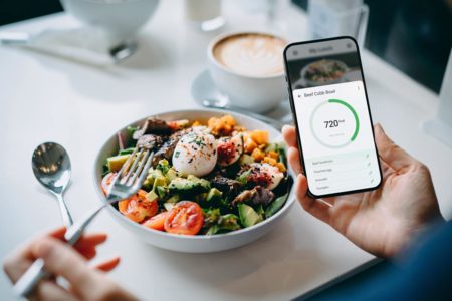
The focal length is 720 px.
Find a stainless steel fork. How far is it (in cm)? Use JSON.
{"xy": [76, 230], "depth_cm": 61.8}
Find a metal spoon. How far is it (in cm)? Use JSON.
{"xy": [53, 174], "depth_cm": 74.9}
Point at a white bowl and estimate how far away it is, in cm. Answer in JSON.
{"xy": [191, 240], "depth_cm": 64.0}
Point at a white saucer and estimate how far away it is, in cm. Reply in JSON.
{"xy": [213, 93], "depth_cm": 89.3}
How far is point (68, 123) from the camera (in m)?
0.848
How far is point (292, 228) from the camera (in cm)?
72.1
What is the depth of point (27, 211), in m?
0.733
